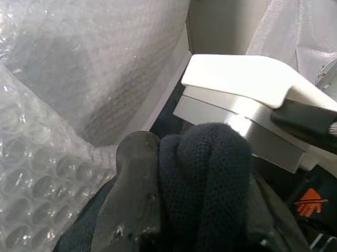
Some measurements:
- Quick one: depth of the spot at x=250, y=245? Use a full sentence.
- In this image, the depth of the spot at x=250, y=245 is roughly 2.3 inches.
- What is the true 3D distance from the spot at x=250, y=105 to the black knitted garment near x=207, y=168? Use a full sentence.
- Between the spot at x=250, y=105 and the black knitted garment near x=207, y=168, the distance is 1.3 inches.
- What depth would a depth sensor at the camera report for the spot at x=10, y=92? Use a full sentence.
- The image puts the spot at x=10, y=92 at a depth of 4.1 inches.
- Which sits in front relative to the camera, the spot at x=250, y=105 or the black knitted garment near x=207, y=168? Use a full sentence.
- Out of the spot at x=250, y=105 and the black knitted garment near x=207, y=168, closest to the camera is the black knitted garment near x=207, y=168.
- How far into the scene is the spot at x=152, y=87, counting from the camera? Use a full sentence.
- Looking through the camera, the spot at x=152, y=87 is about 10.5 inches away.
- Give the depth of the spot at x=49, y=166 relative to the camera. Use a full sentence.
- The distance between the camera and the spot at x=49, y=166 comes out to 4.6 inches.
